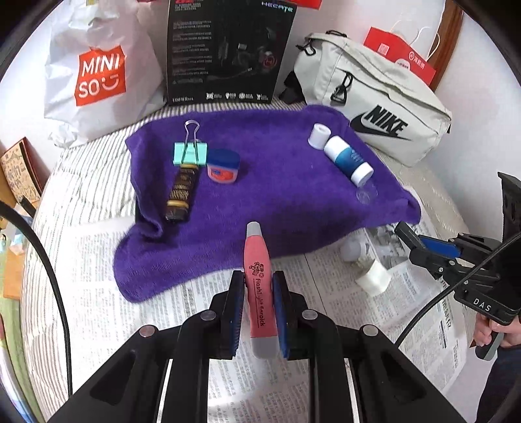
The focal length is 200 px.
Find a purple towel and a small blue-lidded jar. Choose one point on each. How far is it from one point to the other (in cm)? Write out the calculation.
Purple towel: pixel (304, 204), depth ≈ 22.5 cm
Small blue-lidded jar: pixel (223, 162), depth ≈ 19.4 cm
Offset across the image ≈ 9.8 cm
Depth offset = 22.5 - 19.4 = 3.1 cm
Total distance = √(offset across the image² + depth offset²) = √(9.8² + 3.1²) = 10.3 cm
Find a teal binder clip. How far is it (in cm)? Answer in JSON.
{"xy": [189, 153], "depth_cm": 22.2}
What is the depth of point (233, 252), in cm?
15.9
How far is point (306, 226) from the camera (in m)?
0.210
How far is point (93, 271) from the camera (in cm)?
14.5
